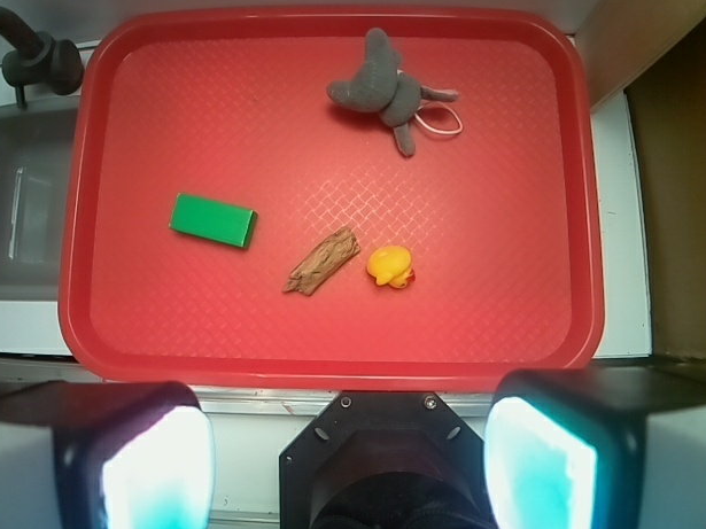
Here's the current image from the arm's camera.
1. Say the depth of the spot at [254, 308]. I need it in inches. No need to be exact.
12 in.
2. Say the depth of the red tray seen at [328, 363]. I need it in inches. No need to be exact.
11 in.
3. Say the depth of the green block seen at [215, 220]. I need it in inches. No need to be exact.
11 in.
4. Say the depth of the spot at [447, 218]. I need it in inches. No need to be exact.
12 in.
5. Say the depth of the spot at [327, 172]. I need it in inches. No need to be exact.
12 in.
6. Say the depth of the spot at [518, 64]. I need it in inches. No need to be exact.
13 in.
